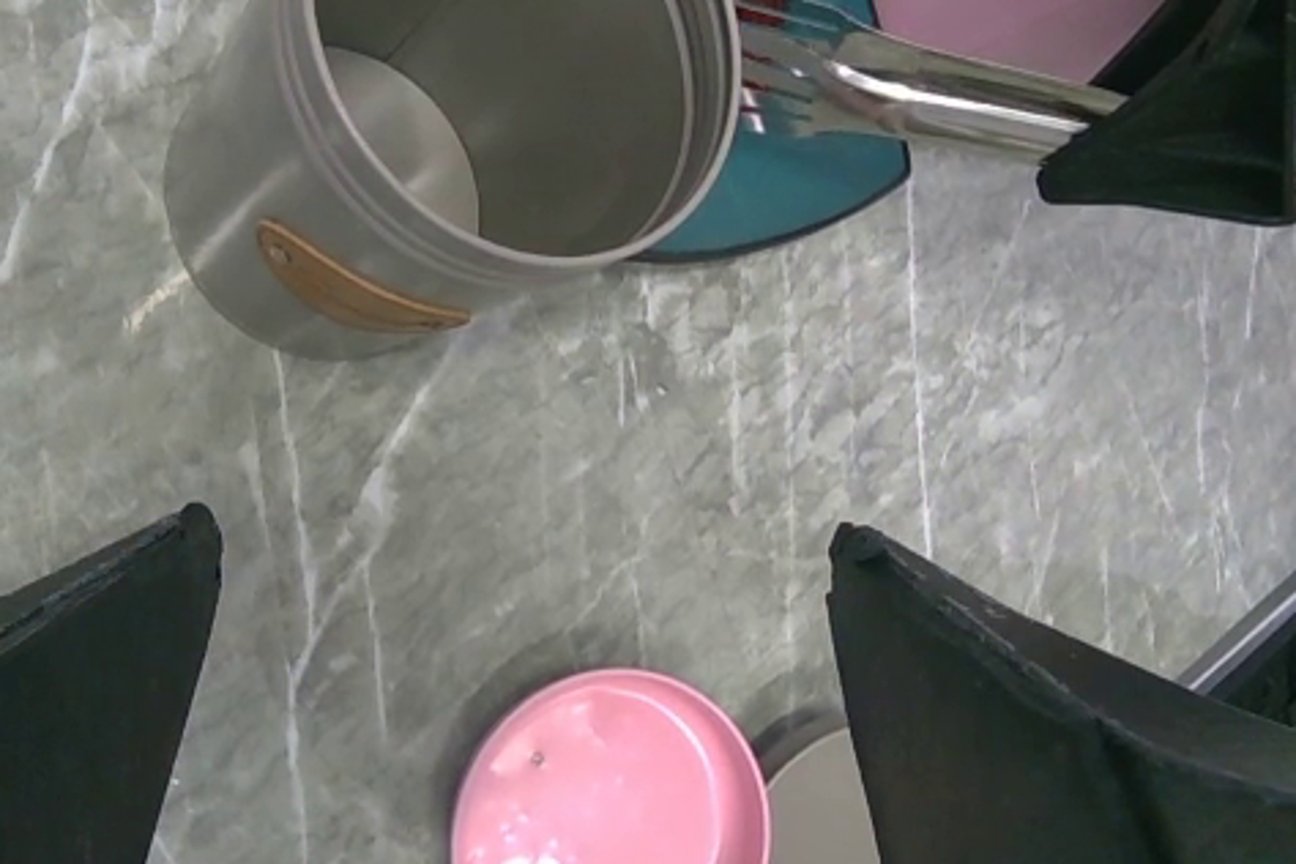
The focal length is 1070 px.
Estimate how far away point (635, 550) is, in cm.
40.6
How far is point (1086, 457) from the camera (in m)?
0.539
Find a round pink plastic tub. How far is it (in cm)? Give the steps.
Location: (611, 832)
Edges: (452, 843), (769, 843)
Span in pixels = 769 − 452 = 317 px
True span ≈ 11.1 cm
Distance = focal length × true span ÷ span in pixels = 1070 × 11.1 ÷ 317 = 37.5 cm
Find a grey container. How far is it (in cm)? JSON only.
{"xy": [466, 97], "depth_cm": 35.4}
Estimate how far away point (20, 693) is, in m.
0.097
